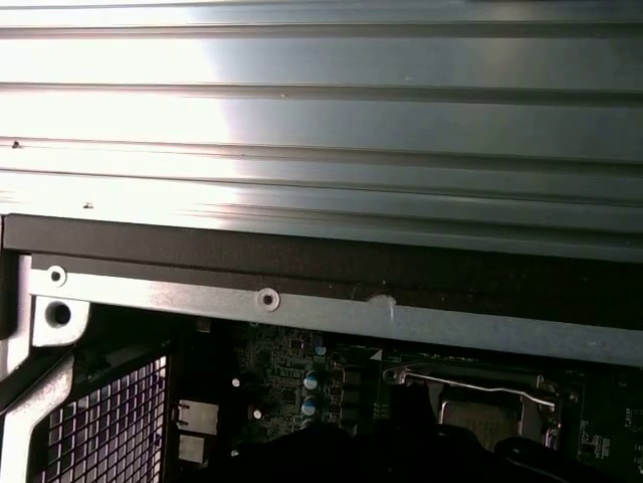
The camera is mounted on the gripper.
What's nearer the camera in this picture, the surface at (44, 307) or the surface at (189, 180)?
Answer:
The surface at (44, 307), it seems.
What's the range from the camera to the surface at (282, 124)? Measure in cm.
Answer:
The surface at (282, 124) sits about 25.1 cm away.
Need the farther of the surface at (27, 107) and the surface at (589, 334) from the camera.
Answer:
The surface at (27, 107) is further away.
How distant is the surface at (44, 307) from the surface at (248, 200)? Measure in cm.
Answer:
About 17.5 cm.
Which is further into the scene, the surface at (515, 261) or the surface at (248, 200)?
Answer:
That's the surface at (248, 200).
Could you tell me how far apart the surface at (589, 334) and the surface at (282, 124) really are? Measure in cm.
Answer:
They're about 21.5 cm apart.
